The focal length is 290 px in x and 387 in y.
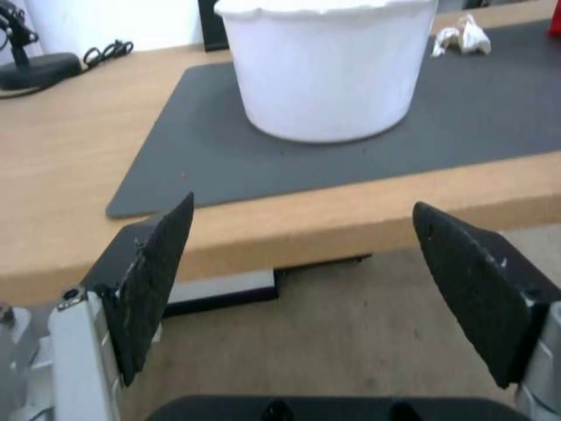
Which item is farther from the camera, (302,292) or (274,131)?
(302,292)

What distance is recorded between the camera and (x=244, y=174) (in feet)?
0.792

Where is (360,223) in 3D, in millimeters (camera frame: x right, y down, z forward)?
(55, 6, 194)

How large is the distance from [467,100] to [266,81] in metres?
0.224

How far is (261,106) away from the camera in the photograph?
0.260m

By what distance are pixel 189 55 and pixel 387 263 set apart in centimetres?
96.5

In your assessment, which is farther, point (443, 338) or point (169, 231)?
point (443, 338)

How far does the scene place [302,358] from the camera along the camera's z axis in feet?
3.089

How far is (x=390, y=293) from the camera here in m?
1.081

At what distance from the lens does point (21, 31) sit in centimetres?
52.9

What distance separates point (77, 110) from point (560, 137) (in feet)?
1.822

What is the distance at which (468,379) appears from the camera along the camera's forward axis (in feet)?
2.768

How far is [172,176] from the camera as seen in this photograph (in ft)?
0.815

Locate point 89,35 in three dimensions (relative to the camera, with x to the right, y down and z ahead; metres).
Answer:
(-0.466, -0.325, 0.697)

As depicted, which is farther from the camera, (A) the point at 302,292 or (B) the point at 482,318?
(A) the point at 302,292

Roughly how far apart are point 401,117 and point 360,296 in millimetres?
888

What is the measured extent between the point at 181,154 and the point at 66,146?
0.154 metres

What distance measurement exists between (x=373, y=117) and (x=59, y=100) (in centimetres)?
48.3

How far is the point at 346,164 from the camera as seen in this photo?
237 millimetres

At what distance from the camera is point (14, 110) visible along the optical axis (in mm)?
430

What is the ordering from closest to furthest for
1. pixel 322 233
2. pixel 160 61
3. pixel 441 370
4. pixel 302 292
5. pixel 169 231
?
1. pixel 169 231
2. pixel 322 233
3. pixel 160 61
4. pixel 441 370
5. pixel 302 292

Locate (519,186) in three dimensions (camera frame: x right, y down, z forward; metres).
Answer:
(0.172, -0.013, 0.202)

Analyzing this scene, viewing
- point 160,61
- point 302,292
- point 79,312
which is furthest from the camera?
point 302,292
